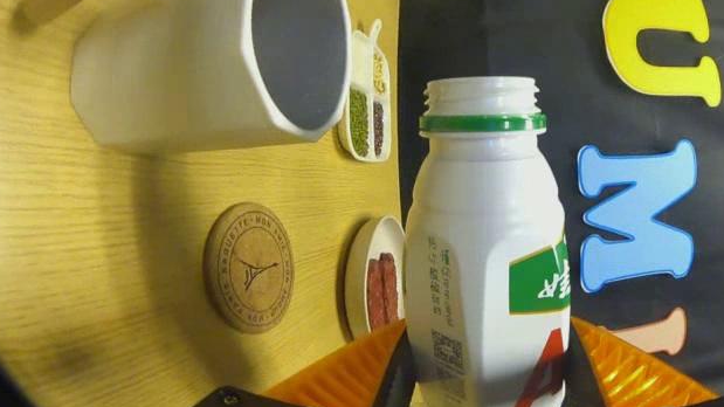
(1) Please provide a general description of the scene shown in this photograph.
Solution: The photograph, which appears turned on its side, shows a gripper with orange ribbed fingers at a white bottle without a cap. On the table are a white cup with a dark interior, a round coaster, a divided dish of what look like beans or grains, and a pale dish holding reddish-brown, sausage-like items. Large colourful letters are visible against a dark background.
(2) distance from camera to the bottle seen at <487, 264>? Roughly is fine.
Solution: 9 centimeters
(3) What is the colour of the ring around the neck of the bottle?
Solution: The ring is green.
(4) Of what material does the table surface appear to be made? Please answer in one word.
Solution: Wood
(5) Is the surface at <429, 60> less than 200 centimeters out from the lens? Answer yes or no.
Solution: yes
